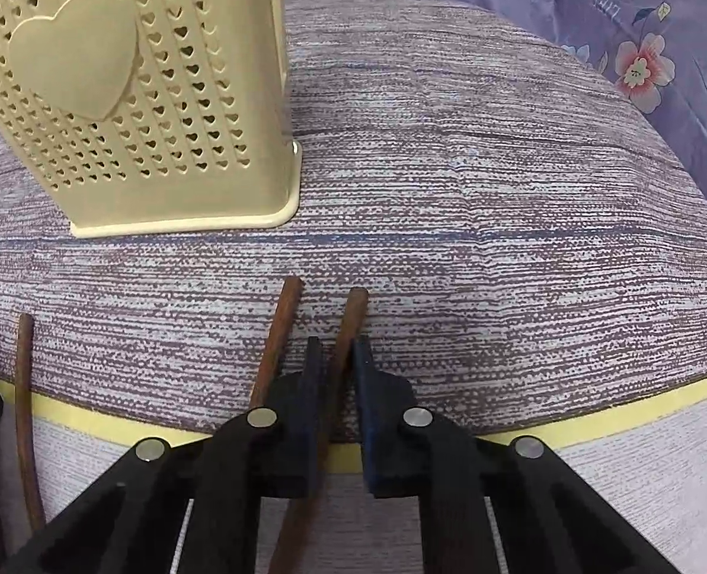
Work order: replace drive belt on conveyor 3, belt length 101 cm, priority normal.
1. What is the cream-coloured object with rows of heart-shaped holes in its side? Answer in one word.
Basket
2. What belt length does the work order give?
101 cm
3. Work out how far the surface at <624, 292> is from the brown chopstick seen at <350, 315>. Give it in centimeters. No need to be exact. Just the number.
13
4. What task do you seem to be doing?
I seem to be picking up thin brown sticks, perhaps to put them in the cream container.
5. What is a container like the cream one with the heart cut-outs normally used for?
It is normally used for holding and organising small household items.
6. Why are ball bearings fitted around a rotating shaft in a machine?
They reduce friction and support the shaft so it can turn smoothly.
